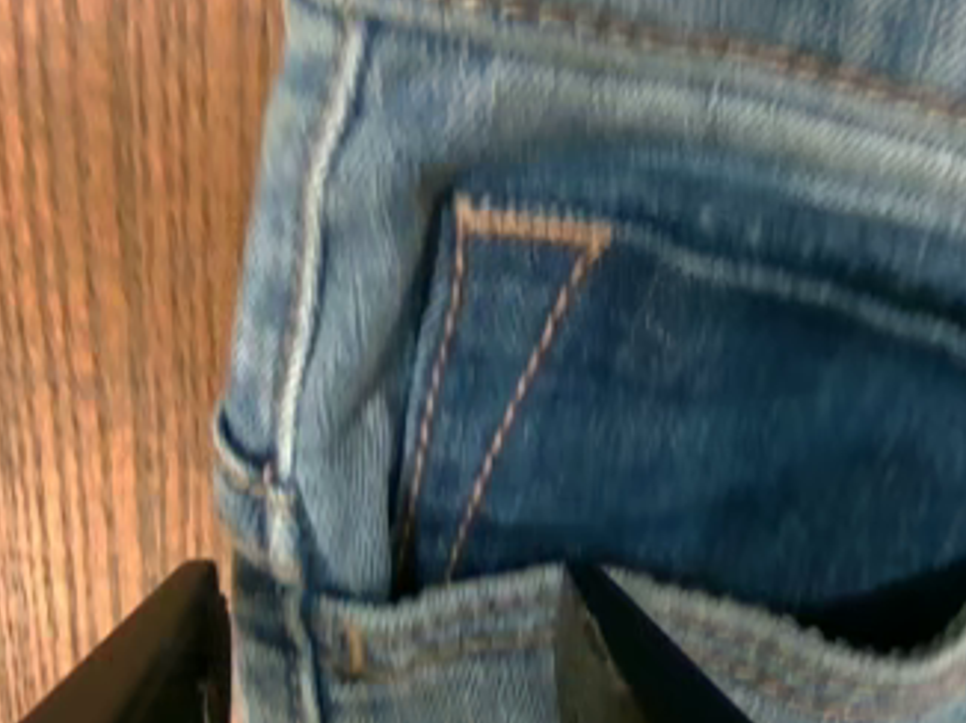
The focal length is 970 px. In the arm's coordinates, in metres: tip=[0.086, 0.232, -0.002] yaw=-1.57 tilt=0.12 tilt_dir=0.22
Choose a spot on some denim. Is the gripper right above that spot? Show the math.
Denim: at (795, 285)
Spot straight below the gripper: (393, 554)
Error right in the picture ≈ 0.039 m
Error up in the picture ≈ 0.031 m
Picture right, in the arm's axes = (cos(yaw), sin(yaw)) = (cos(-1.57), sin(-1.57)) = (0.001, -1.000)
Picture up, in the arm's axes = (-sin(yaw), cos(yaw)) = (1.000, 0.001)
Move = error right × picture right + error up × picture up = 0.039 × (0.001, -1.000) + 0.031 × (1.000, 0.001) = (0.031, -0.039) m
New position = tip + move = (0.086, 0.232) + (0.031, -0.039) = (0.117, 0.193) m
Distance to move = √(0.031² + (-0.039)²) = 0.050 m
Lined up (within 0.02 m)? 0.050 ≥ 0.02, so no
